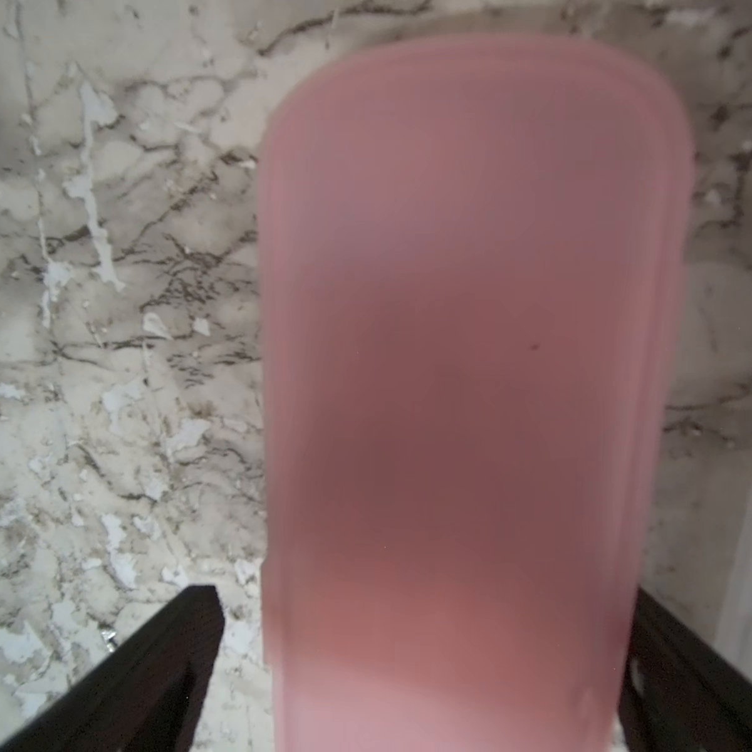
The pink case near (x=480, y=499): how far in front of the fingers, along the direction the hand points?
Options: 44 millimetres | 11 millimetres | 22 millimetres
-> 11 millimetres
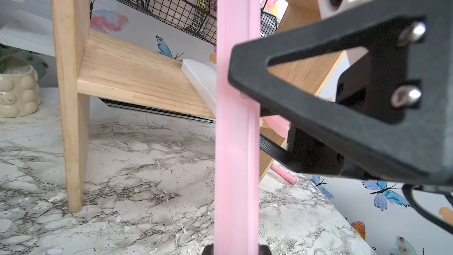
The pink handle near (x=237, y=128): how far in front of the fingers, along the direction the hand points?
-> 11 millimetres.
